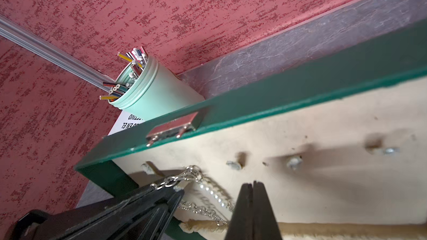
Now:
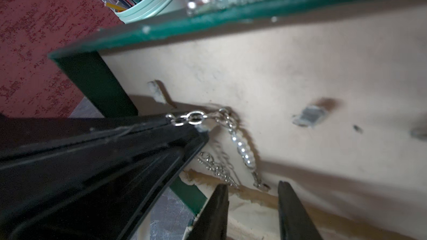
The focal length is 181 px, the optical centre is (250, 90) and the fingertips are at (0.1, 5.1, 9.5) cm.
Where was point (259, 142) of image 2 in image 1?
[223, 184]
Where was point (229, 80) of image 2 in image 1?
[189, 153]
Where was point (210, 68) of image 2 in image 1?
[177, 149]
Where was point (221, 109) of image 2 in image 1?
[190, 168]
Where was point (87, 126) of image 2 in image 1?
[102, 206]
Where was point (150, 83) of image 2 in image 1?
[143, 165]
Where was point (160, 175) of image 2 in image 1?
[155, 226]
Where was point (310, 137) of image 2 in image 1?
[246, 174]
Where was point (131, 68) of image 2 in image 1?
[129, 159]
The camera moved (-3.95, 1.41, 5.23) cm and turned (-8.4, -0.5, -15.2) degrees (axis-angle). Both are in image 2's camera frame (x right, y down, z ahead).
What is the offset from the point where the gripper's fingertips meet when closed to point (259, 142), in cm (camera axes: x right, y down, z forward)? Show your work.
Match in image 1: (223, 184)
Lens distortion: small
Without the rotation = (223, 184) rotated by (8.4, 0.5, 15.2) degrees = (207, 143)
Disparity in x = 207 - 259 = -52 px
Pixels from centre = 207 - 250 = -43 px
Depth = (focal length × move right - pixels from centre × move ahead) / disparity = (181 × (-3.95) - (-43) × 5.23) / (-52) = (-714.95 - (-224.89)) / (-52) = -490.06 / (-52) = 9.4 cm
Right of the camera ≈ 0.5 cm
Down from the camera ≈ 2.5 cm
Offset = (right, down, depth) - fingertips = (0.5, 2.5, 9.4) - (0.1, 5.1, 9.5) = (0.4, -2.6, -0.1) cm
Would the fingertips close on that exact spot? no
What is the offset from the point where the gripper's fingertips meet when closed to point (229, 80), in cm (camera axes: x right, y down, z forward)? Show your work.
Match in image 1: (189, 153)
Lens distortion: small
Without the rotation = (189, 153) rotated by (8.4, 0.5, 15.2) degrees = (182, 108)
Disparity in x = 182 - 229 = -47 px
Pixels from centre = 182 - 250 = -68 px
Depth = (focal length × move right - pixels from centre × move ahead) / disparity = (181 × (-3.95) - (-68) × 5.23) / (-47) = (-714.95 - (-355.64)) / (-47) = -359.31 / (-47) = 7.6 cm
Right of the camera = (x - centre x) × depth / focal length = (229 - 250) × 7.6 / 181 = -0.9 cm
Down from the camera = (y - centre y) × depth / focal length = (80 - 90) × 7.6 / 181 = -0.4 cm
Offset = (right, down, depth) - fingertips = (-0.9, -0.4, 7.6) - (0.1, 5.1, 9.5) = (-1.0, -5.5, -1.9) cm
Would the fingertips close on that exact spot? no
